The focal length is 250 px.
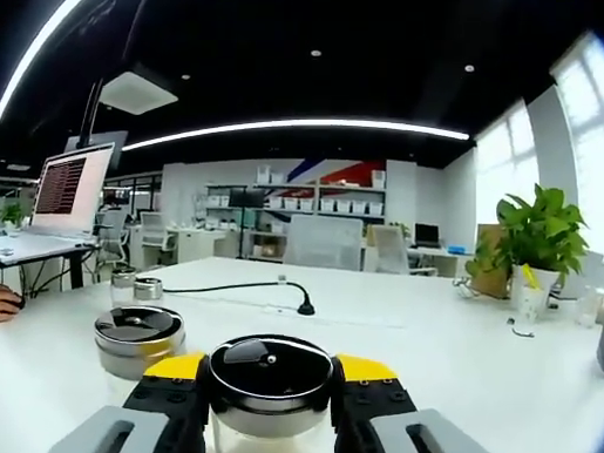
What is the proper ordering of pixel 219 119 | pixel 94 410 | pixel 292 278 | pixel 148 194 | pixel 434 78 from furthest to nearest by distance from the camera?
pixel 148 194 → pixel 219 119 → pixel 434 78 → pixel 292 278 → pixel 94 410

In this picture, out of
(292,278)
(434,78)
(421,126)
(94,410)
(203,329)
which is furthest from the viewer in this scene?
(421,126)

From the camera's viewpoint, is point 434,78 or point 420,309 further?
point 434,78

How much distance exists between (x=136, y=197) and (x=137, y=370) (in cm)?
602.0

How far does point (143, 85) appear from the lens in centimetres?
214.5

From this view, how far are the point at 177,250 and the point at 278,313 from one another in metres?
3.400

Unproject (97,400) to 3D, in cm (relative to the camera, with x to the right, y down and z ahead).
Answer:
(-19.5, 17.0, 13.3)

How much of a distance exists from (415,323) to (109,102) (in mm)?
3902

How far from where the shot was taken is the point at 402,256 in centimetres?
185.1

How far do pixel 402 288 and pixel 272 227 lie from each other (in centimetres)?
477.0

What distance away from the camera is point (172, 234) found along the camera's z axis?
3383mm

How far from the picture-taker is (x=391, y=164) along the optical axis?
498.2 centimetres

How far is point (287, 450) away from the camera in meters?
0.073

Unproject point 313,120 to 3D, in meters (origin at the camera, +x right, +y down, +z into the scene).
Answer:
(0.212, -1.627, 3.563)

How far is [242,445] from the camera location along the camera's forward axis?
7.2 centimetres

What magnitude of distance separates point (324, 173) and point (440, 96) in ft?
9.931

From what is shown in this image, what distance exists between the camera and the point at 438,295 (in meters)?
0.700

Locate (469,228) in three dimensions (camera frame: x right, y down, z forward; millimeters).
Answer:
(2875, -30, 3528)

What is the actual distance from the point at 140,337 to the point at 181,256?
11.846ft

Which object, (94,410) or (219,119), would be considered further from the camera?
(219,119)

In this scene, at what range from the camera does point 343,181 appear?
5.202 m

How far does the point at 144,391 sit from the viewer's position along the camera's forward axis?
0.056 m

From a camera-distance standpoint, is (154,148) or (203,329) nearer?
(203,329)
